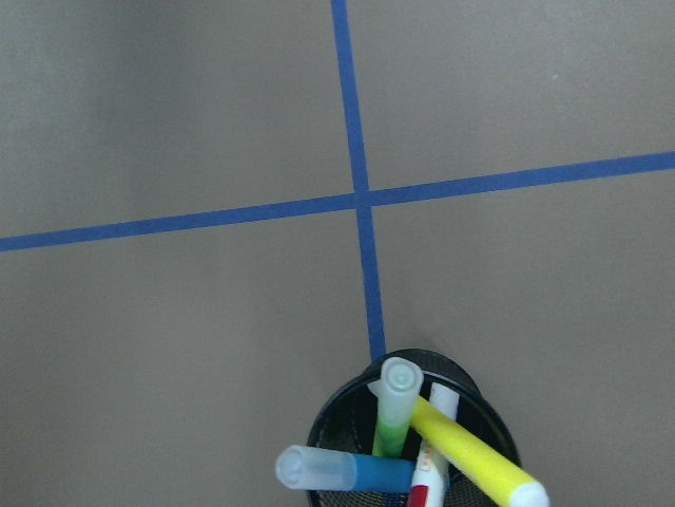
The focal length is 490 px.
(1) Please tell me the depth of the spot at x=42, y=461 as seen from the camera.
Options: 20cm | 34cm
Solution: 34cm
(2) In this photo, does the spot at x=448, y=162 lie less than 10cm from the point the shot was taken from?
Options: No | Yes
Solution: No
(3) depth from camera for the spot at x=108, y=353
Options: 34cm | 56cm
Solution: 34cm
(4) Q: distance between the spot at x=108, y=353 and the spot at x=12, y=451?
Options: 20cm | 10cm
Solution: 10cm
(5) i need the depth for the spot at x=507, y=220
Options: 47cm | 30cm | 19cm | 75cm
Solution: 30cm
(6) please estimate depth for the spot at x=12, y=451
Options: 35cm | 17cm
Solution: 35cm
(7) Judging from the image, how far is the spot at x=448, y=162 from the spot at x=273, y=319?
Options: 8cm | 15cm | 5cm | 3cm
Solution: 15cm
